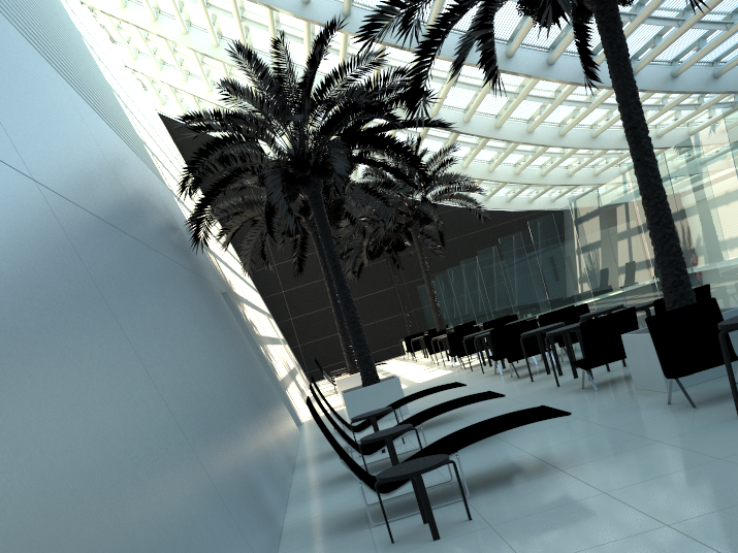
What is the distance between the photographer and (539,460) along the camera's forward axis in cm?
800

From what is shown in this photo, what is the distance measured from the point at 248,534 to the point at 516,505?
79.2 inches

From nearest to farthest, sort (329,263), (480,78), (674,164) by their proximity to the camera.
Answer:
(674,164), (329,263), (480,78)

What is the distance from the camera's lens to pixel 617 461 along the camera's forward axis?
7071 millimetres

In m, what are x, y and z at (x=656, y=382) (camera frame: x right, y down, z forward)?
(3.11, 1.15, 9.89)

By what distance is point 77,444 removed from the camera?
12.7 feet

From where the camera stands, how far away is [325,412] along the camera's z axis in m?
10.2

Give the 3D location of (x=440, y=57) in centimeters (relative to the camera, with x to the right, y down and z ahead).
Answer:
(159, -489, 2232)

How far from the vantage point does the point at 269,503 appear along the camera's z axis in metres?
8.34

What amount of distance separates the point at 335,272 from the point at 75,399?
1162 cm

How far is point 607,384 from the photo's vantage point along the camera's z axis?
11.7 metres

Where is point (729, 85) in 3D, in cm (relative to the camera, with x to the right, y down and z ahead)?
(822, -422, 2256)

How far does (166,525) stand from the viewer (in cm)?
448

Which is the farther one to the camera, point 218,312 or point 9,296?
point 218,312

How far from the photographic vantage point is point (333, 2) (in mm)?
22186

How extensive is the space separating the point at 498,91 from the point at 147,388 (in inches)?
820

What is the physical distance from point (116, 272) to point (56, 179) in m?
0.84

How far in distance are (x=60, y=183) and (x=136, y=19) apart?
72.9ft

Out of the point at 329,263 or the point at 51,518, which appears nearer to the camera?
the point at 51,518

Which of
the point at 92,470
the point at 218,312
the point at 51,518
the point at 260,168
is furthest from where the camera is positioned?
the point at 260,168

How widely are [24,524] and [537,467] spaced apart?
557cm

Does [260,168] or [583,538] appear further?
[260,168]

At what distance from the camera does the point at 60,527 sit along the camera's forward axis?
312 cm
